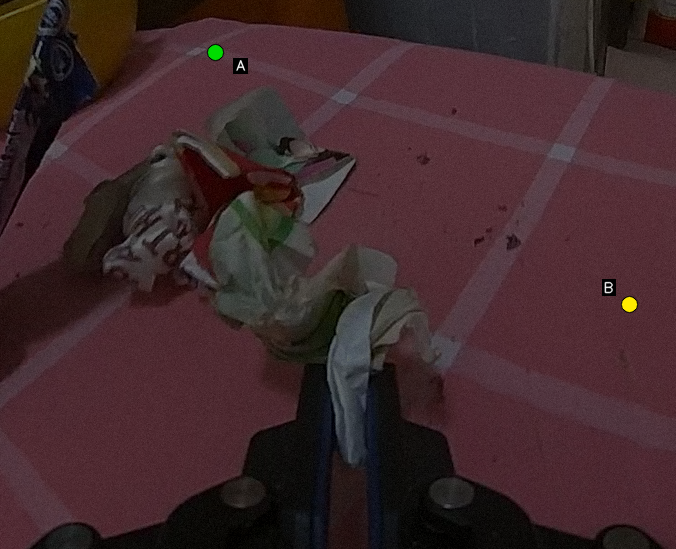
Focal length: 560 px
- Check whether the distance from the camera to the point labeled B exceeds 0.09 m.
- yes
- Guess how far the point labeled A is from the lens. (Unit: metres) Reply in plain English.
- It's about 0.291 m away.
